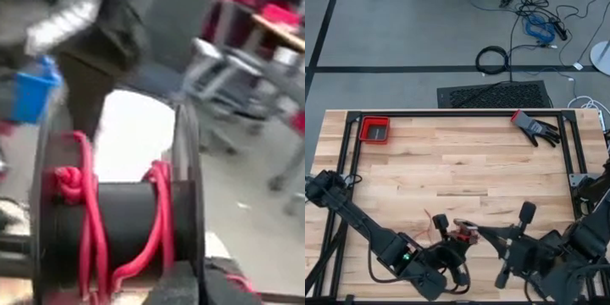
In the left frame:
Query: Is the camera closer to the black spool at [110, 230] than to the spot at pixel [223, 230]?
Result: yes
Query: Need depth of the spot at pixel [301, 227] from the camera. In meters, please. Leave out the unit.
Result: 3.37
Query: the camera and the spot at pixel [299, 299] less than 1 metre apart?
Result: no
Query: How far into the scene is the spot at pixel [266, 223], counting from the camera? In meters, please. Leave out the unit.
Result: 3.21
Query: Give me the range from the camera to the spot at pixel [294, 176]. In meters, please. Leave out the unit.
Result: 3.91
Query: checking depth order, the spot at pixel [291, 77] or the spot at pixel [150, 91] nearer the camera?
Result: spot at pixel [150, 91]
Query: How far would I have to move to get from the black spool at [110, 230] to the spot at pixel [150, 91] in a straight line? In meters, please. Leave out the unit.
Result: 2.76
